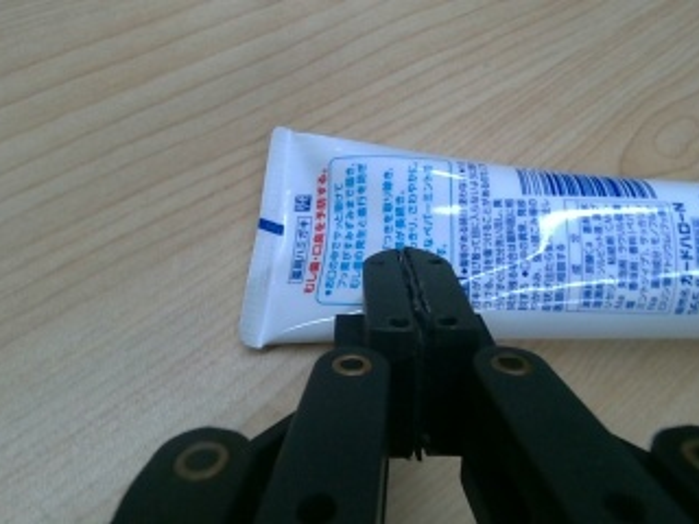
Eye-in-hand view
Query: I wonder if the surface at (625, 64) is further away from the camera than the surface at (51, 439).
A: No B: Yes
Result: B
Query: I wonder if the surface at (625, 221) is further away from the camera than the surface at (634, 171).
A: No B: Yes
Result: A
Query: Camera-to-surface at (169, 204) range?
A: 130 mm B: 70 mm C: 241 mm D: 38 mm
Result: A
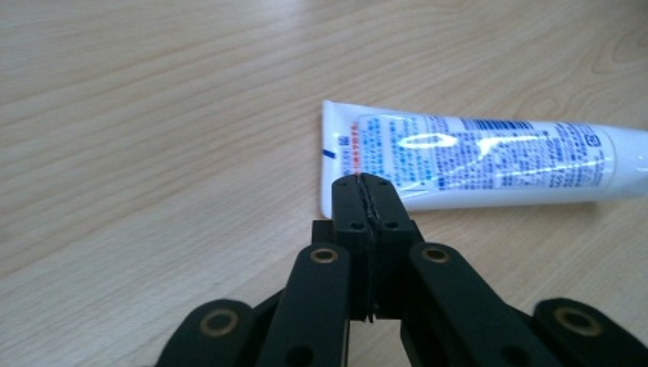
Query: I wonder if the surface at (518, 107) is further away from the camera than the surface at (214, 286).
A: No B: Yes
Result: B
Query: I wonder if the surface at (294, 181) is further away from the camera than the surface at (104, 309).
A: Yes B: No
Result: A
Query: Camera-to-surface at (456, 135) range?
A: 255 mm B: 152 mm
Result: B
